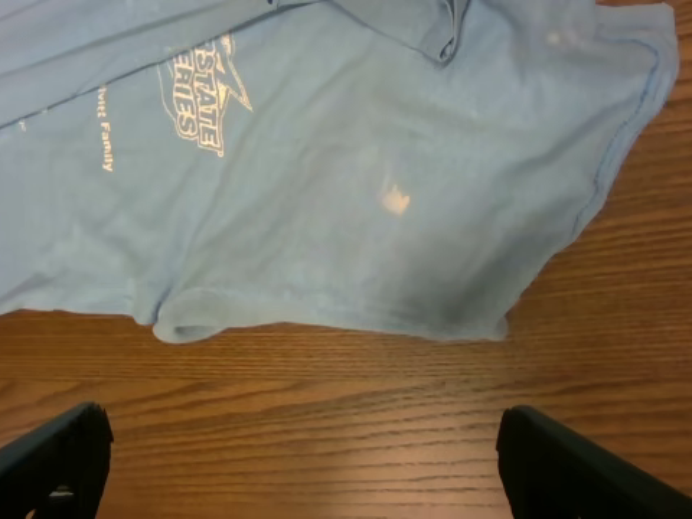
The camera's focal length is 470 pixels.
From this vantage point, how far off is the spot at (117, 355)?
0.326 meters.
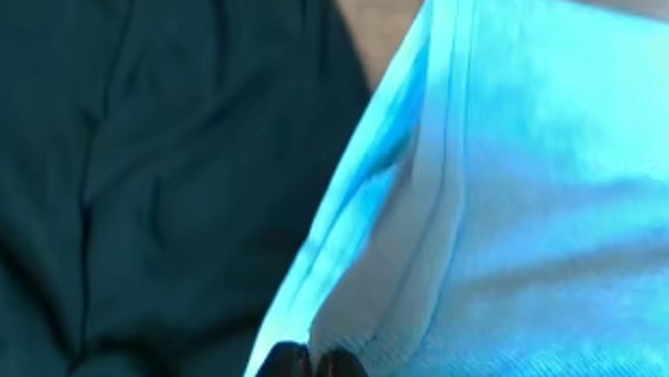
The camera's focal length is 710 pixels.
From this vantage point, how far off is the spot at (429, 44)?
0.284 meters.
